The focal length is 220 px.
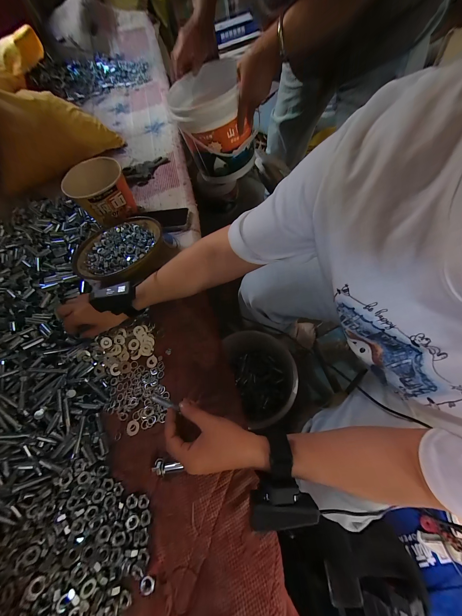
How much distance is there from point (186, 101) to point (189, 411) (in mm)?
765

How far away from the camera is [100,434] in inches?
14.00

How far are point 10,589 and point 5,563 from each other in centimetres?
3.3

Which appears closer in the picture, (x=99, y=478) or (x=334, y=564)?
(x=99, y=478)

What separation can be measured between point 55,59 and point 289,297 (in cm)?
167.6

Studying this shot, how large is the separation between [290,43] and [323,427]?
27.05 inches

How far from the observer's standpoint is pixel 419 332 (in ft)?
0.699

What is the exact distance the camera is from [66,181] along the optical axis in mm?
506

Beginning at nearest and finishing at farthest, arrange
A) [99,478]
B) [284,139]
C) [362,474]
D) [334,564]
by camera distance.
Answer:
[362,474] < [99,478] < [334,564] < [284,139]

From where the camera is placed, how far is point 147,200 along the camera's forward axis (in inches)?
24.77

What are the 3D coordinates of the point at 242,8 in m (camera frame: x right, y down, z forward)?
(0.080, -2.064, 1.503)

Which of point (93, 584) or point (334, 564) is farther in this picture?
point (334, 564)

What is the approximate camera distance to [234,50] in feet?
5.407

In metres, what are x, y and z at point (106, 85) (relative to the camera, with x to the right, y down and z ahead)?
(-0.597, -1.067, 1.047)

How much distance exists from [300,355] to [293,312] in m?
0.427

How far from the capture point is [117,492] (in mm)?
318

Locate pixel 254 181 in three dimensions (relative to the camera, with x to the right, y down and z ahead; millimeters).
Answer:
(123, -654, 1127)

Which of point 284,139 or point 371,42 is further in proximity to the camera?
point 284,139

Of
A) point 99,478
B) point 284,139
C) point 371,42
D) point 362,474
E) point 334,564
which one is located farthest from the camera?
point 284,139

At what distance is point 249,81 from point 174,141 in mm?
409

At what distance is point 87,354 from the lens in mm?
412

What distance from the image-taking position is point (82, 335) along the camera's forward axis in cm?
40.8

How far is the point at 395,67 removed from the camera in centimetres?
45.4
